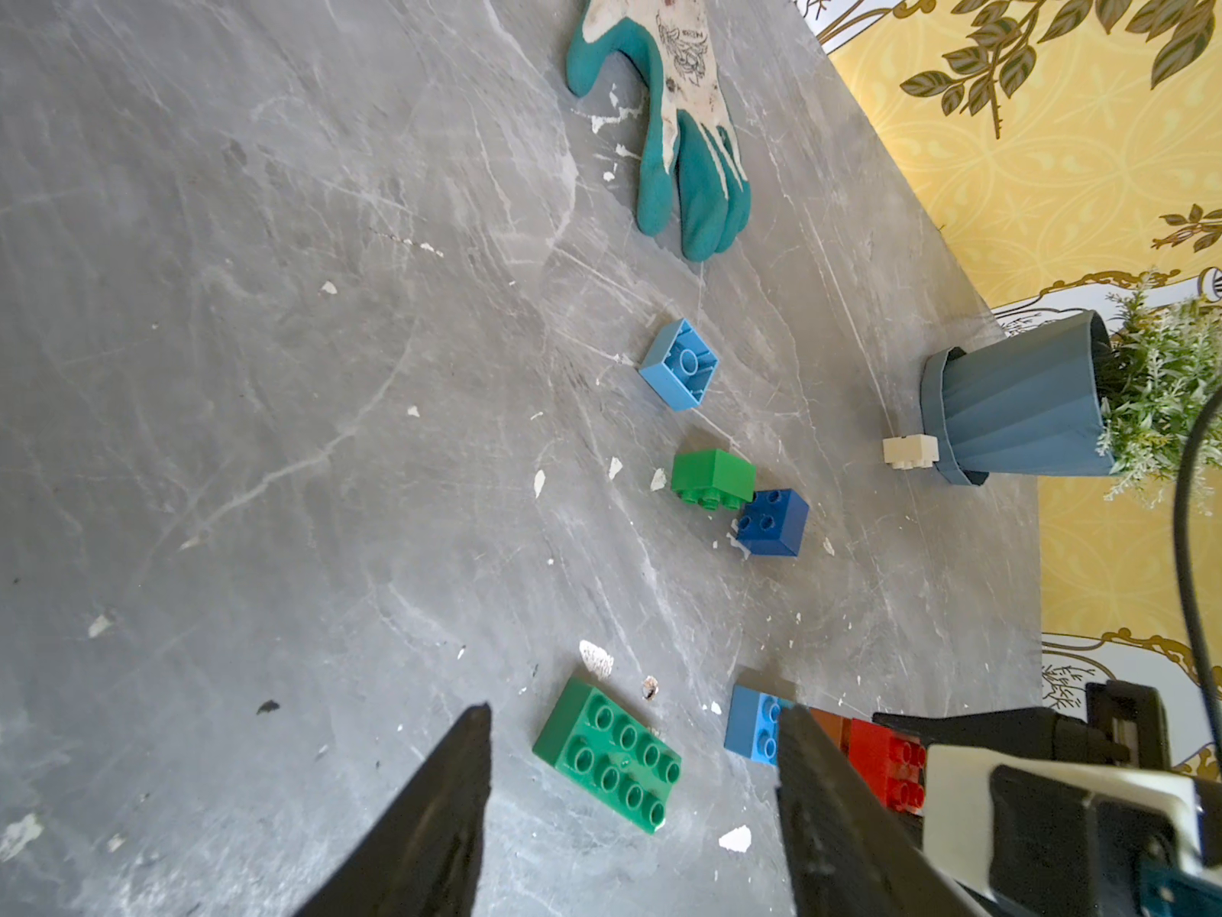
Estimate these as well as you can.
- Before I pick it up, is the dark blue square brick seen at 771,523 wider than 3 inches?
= No
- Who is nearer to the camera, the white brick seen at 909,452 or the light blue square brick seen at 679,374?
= light blue square brick
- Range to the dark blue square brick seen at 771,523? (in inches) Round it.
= 11
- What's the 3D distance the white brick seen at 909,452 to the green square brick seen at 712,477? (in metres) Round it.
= 0.25
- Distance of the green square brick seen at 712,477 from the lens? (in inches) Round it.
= 10
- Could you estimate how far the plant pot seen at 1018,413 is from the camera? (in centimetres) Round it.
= 44
